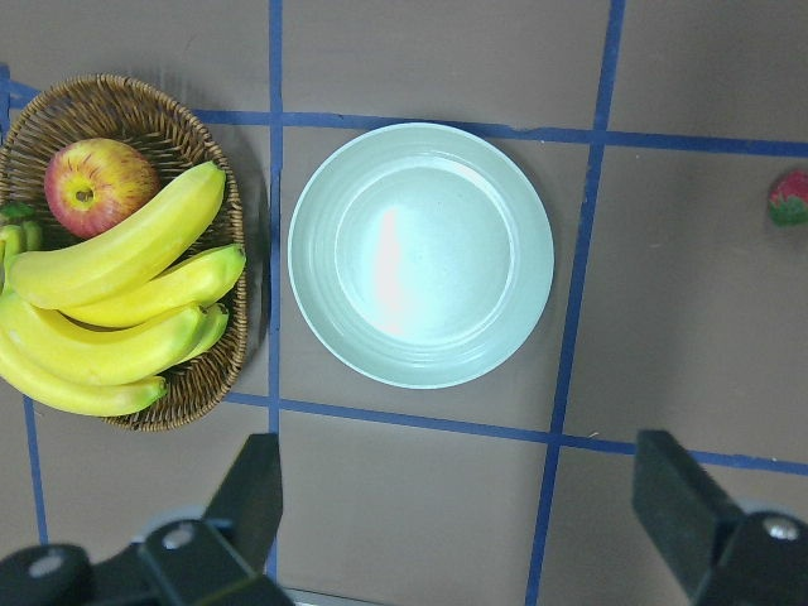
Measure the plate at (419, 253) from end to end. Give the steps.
Real size ~ 19.5 cm
Opposite edges: (326, 160), (515, 350)
Apparent size = sqrt((515 - 326)**2 + (350 - 160)**2) = 268 px
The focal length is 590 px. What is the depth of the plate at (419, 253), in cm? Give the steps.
Distance = focal length * real size / apparent size = 590 * 19.5 / 268 = 42.9 cm
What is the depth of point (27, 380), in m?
0.450
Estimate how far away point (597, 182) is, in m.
0.424
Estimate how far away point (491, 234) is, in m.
0.436
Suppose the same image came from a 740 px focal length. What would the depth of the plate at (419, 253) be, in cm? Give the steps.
Distance = focal length * real size / apparent size = 740 * 19.5 / 268 = 53.8 cm
